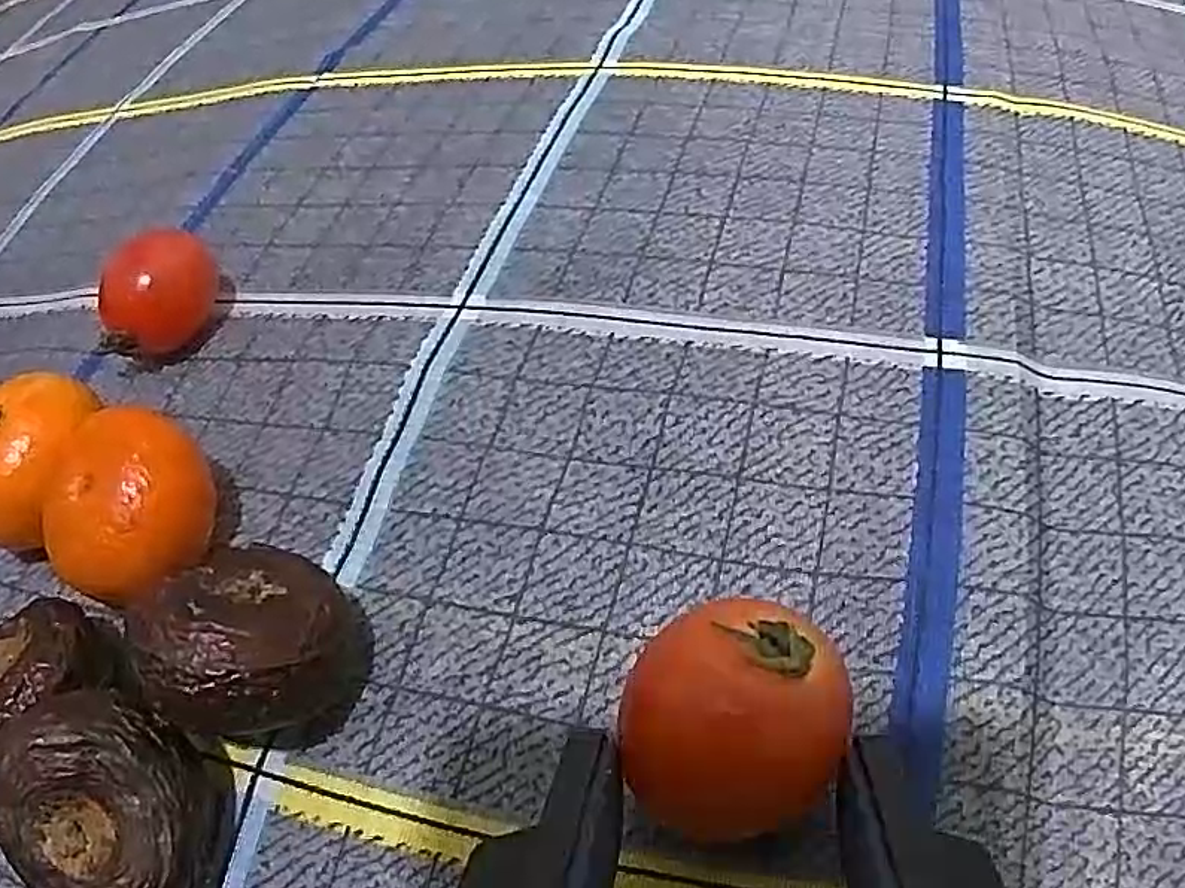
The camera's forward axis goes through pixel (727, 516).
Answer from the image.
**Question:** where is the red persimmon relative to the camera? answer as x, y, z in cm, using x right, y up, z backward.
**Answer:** (0.1, -2.2, -10.7)

